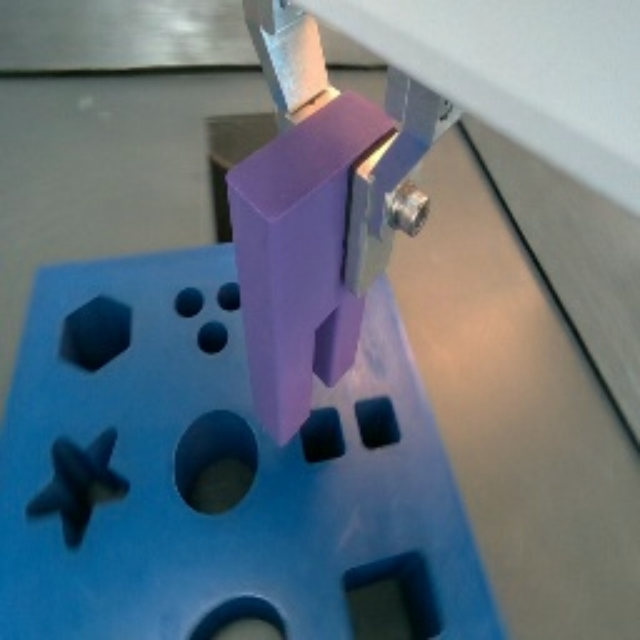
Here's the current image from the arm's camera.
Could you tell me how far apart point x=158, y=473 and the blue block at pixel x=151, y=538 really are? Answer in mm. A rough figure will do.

24

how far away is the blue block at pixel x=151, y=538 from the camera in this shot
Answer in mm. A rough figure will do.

180

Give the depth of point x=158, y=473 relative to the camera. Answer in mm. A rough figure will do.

195

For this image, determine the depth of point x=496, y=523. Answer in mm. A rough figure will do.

247

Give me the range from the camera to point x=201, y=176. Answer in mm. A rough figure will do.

379

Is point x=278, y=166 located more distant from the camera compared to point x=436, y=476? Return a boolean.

false

